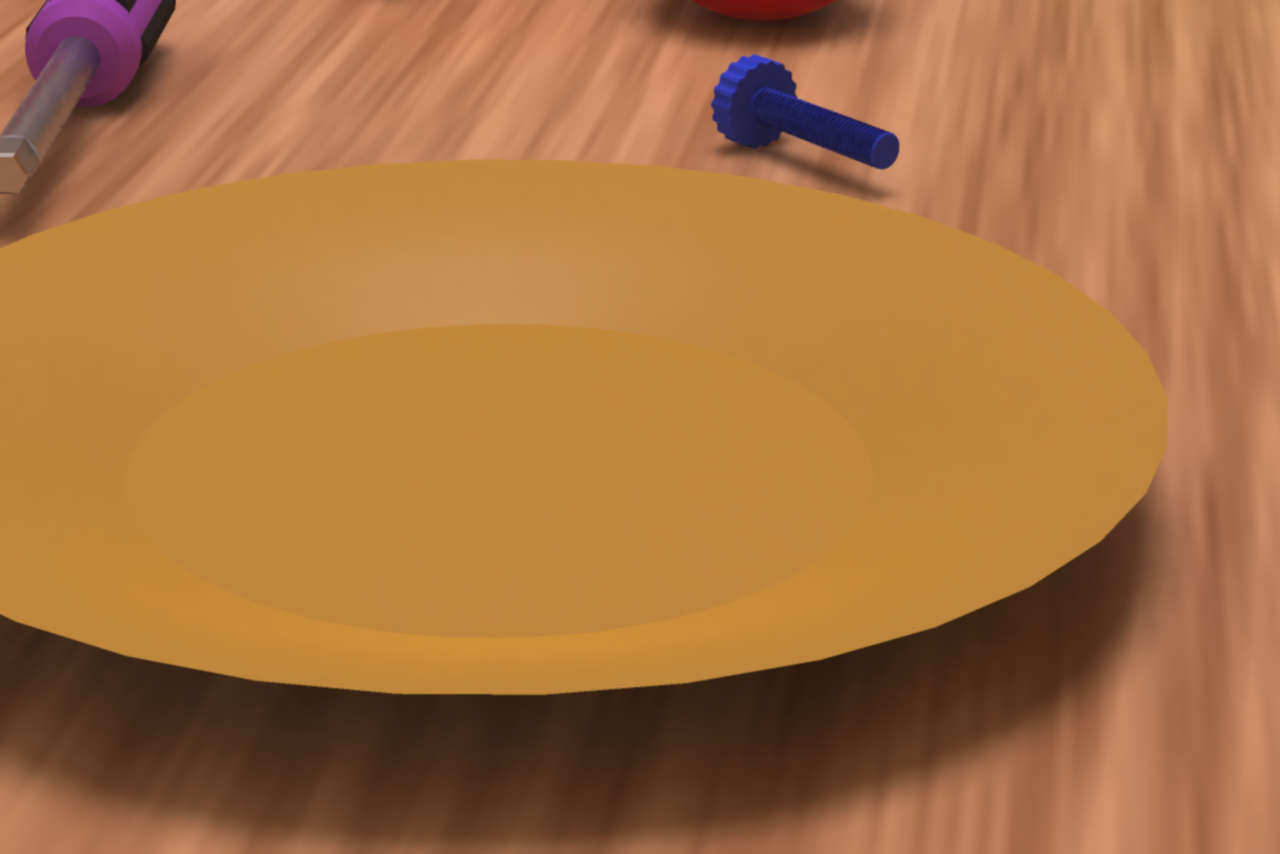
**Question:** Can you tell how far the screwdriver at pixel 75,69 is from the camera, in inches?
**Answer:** 23.4 inches.

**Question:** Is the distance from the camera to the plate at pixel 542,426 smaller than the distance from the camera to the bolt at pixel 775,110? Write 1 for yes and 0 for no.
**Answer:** 1

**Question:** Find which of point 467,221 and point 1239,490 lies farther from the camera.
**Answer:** Point 467,221.

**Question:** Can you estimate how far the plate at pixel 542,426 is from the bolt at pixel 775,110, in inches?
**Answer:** 6.1 inches.

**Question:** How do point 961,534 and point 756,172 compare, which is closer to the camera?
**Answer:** Point 961,534.

